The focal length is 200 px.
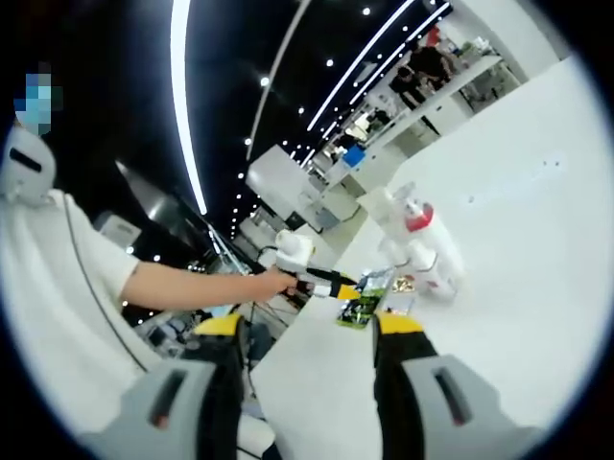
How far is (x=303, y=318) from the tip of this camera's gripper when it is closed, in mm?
487

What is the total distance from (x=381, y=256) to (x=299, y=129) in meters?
5.304

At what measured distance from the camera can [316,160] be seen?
4.944 meters

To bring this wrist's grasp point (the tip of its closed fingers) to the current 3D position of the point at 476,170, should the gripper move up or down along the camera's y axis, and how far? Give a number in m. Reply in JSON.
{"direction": "up", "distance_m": 0.196}

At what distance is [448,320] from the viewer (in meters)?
0.198

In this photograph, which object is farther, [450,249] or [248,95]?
[248,95]

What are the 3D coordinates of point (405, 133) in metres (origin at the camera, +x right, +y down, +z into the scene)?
(1.496, -1.458, 2.613)

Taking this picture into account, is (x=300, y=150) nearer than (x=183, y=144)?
No

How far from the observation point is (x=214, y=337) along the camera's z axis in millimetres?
76

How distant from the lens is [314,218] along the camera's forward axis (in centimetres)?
467.7

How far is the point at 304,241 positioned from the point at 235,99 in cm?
318.4

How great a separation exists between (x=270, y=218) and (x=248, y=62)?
370.1 centimetres

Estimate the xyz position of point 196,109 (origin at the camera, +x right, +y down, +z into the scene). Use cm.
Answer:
(-156.3, -163.9, 211.1)

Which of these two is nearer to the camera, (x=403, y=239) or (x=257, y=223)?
(x=403, y=239)

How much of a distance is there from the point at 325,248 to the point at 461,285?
2.031 m

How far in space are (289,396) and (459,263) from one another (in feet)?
1.303

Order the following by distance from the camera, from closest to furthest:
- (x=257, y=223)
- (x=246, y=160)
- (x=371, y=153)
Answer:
(x=371, y=153), (x=246, y=160), (x=257, y=223)

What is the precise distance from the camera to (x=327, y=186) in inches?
149.71

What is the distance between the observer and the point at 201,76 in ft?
5.486

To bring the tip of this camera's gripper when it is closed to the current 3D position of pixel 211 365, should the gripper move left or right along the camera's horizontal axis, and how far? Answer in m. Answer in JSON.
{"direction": "left", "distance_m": 0.047}

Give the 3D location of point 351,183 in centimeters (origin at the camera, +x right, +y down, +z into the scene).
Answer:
(83.6, -86.2, 380.5)

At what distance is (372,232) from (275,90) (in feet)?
12.019

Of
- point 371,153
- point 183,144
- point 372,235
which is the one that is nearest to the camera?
point 372,235

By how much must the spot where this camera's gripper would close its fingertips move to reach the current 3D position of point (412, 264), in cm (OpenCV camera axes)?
(11.9, -0.9, 9.9)

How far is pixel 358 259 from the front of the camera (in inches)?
23.16

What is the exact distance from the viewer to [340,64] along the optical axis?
11.329ft

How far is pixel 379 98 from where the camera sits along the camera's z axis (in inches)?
177.35
